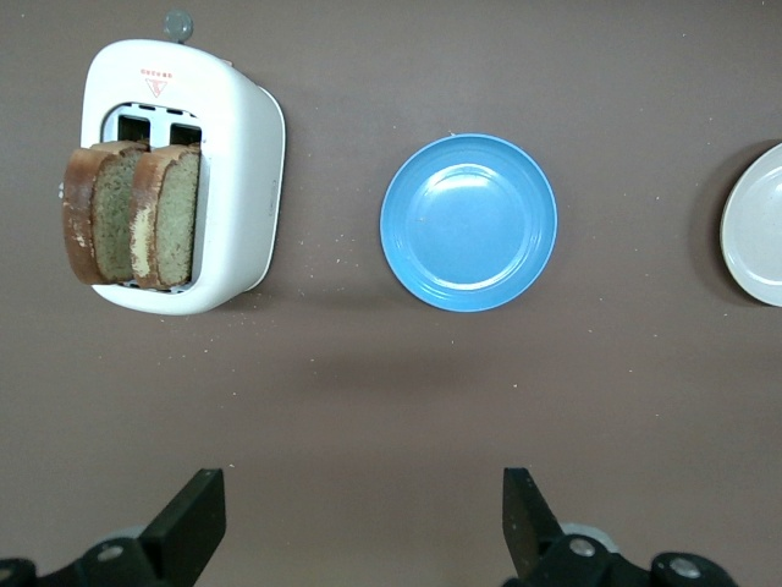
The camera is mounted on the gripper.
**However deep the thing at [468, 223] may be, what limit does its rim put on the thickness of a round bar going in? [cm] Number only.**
19

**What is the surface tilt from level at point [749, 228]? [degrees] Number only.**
8

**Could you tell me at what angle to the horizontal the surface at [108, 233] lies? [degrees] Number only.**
89

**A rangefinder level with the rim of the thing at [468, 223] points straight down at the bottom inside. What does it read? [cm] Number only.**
2

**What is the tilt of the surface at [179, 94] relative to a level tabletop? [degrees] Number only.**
5

